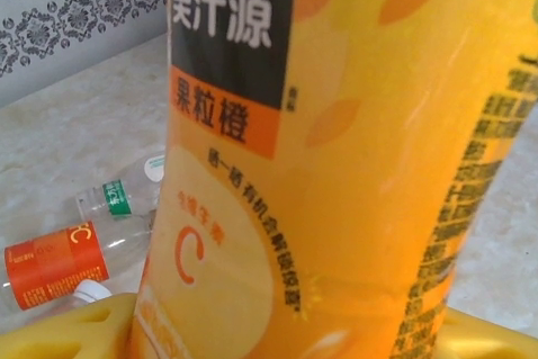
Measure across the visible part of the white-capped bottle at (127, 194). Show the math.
Real span ≈ 4.6 cm
Edges: (117, 175), (138, 214)
Span in pixels = sqrt((138 - 117)^2 + (214 - 175)^2) = 44 px
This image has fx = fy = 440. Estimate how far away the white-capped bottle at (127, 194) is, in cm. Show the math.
Depth = focal length * real span / span in pixels = 440 * 4.6 / 44 = 46.0 cm
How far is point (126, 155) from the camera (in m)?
0.539
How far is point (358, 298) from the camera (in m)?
0.054
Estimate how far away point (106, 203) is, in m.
0.440
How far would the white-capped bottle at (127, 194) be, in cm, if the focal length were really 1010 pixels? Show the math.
Depth = focal length * real span / span in pixels = 1010 * 4.6 / 44 = 105.6 cm
